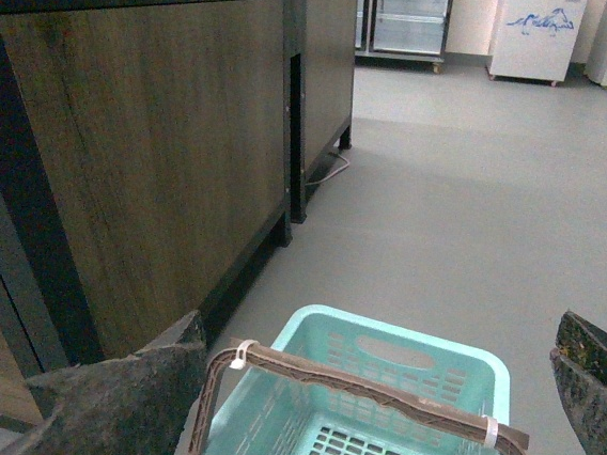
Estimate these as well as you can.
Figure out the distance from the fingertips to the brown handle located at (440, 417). 266 mm.
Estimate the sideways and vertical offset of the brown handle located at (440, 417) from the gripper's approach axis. Right by 68 mm, down by 218 mm.
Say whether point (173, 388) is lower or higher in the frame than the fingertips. Lower.
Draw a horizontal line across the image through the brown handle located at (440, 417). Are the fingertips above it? Yes.
